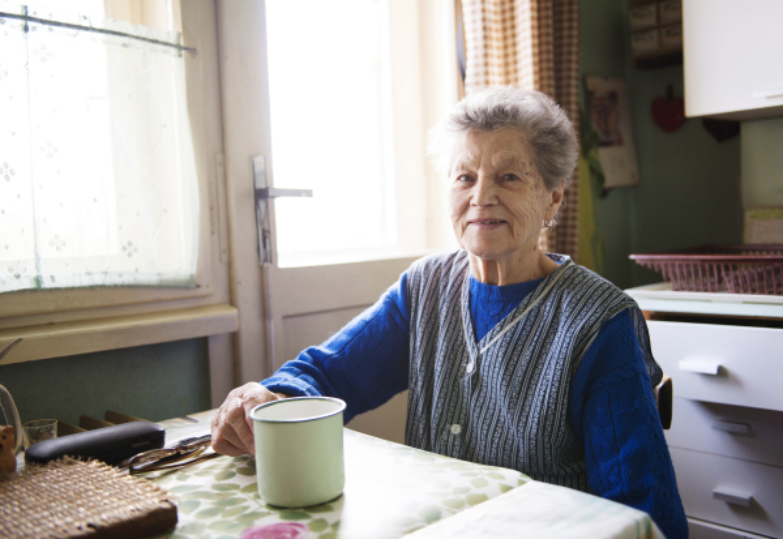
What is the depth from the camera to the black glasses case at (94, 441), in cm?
83.1
